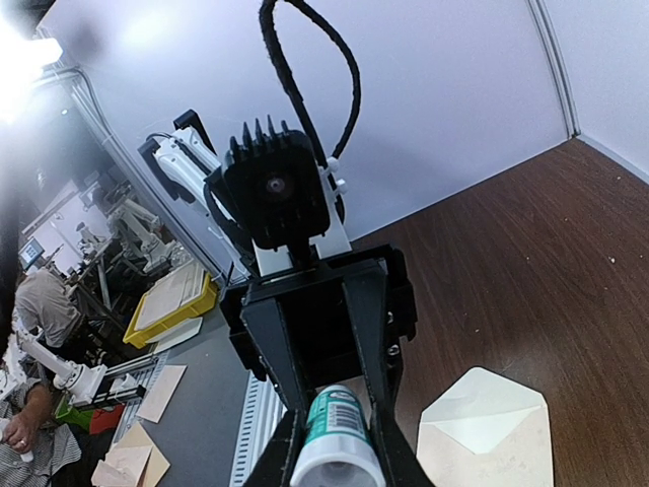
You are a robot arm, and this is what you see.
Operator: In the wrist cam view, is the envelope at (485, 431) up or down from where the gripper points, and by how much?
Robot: Shift 25.0cm down to line up.
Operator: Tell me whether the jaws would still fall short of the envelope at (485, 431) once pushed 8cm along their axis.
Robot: yes
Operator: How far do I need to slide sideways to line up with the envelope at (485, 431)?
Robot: That's 18.0cm to the right.
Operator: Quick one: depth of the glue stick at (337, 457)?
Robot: The glue stick at (337, 457) sits about 5.9cm away.
